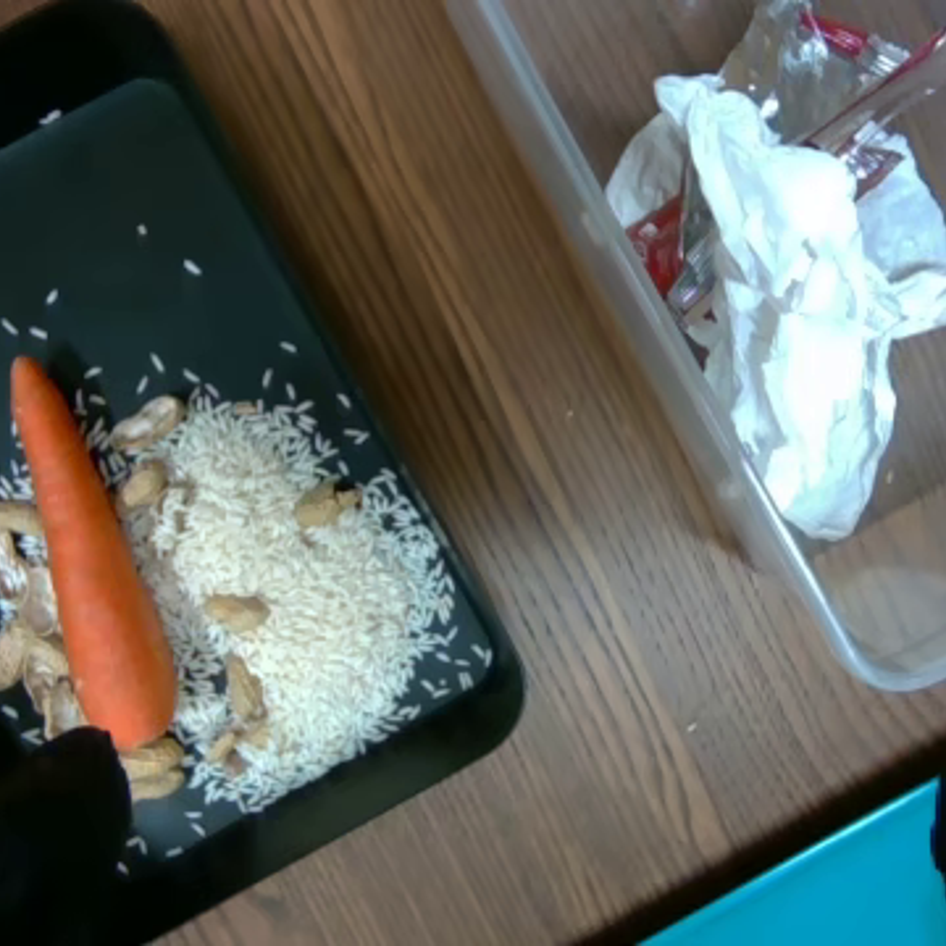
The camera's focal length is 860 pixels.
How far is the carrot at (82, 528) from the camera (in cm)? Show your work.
Actual size ≈ 13.4 cm
Endpoints: (35, 361), (144, 743)
Apparent size = √((144 - 35)² + (743 - 361)²) = 397 px
Distance = focal length × actual size / apparent size = 860 × 13.4 / 397 = 29.0 cm
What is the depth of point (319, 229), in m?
0.303
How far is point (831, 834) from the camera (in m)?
0.327
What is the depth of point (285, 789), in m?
0.311
